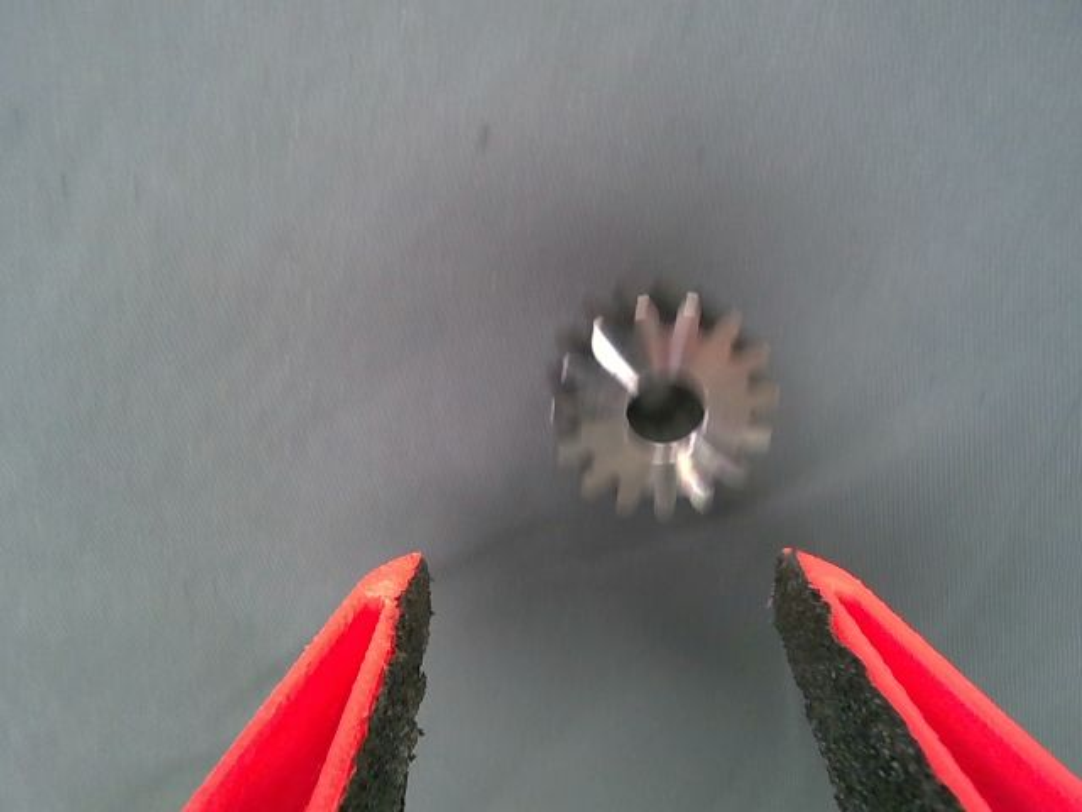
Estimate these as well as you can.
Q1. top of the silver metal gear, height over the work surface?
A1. Its top is 2.3 centimetres up.

